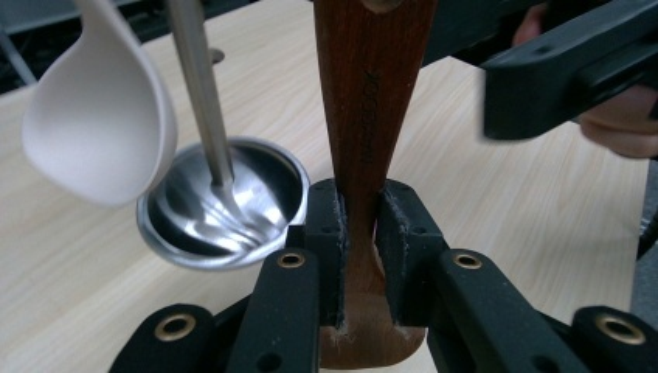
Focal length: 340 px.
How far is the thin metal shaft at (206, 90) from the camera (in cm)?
20.9
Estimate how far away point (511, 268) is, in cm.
27.6
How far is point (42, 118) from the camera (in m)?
0.17
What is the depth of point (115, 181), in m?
0.16
